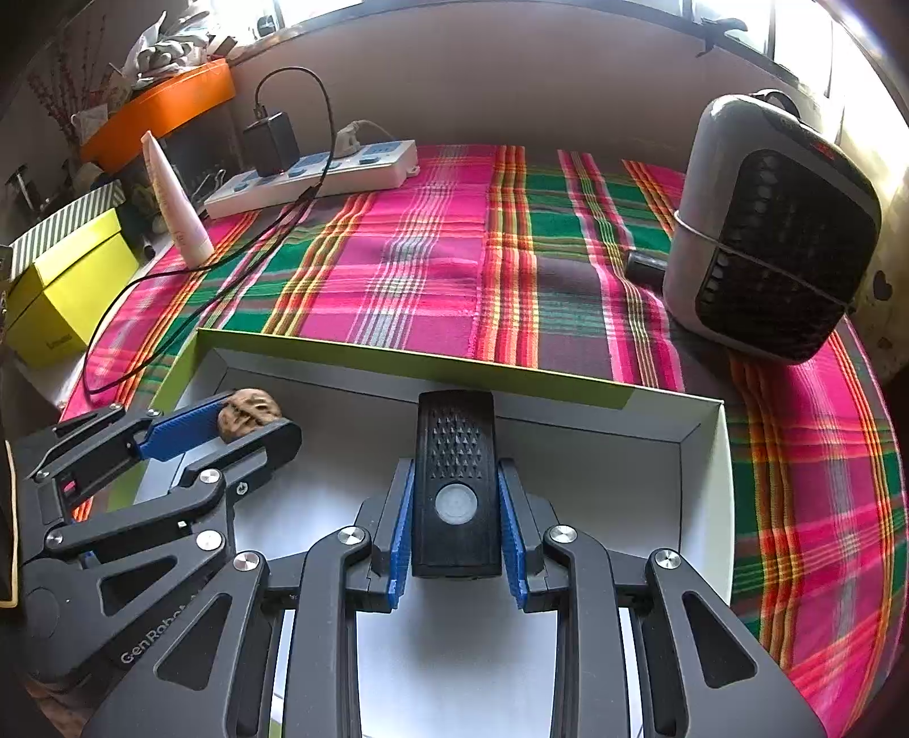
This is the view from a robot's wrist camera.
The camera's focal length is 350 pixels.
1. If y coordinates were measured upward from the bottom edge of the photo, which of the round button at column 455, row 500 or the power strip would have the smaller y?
the round button
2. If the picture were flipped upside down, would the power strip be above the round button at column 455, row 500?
no
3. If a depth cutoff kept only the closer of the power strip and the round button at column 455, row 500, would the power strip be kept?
no
